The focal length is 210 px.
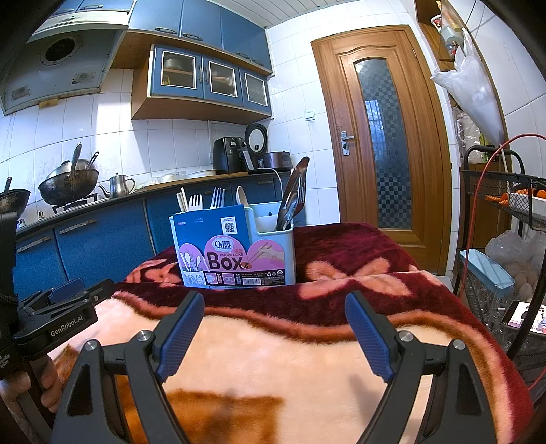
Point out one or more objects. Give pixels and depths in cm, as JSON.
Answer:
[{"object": "white spoon", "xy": [241, 196], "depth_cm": 31.8}]

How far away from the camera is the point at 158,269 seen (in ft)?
1.33

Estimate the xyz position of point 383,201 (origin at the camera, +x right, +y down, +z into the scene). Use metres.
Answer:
(0.777, -0.250, 1.320)

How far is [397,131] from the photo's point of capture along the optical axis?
1108 millimetres

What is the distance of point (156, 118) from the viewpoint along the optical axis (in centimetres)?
108.3

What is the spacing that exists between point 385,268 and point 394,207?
3.992ft

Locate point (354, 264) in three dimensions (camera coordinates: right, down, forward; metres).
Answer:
(0.134, 0.046, 0.327)

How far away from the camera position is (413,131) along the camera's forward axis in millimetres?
1039

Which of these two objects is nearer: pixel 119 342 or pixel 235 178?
pixel 119 342

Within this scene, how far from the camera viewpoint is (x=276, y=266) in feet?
0.95

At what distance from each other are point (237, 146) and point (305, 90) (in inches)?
30.04

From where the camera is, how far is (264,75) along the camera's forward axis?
4.748 ft

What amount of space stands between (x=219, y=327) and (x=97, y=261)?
0.64 meters

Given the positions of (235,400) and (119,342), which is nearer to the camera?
(235,400)

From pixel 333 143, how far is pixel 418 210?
2.570 ft

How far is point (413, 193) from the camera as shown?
3.876 feet

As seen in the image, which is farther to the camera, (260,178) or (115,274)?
(260,178)

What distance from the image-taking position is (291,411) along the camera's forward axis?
104 millimetres
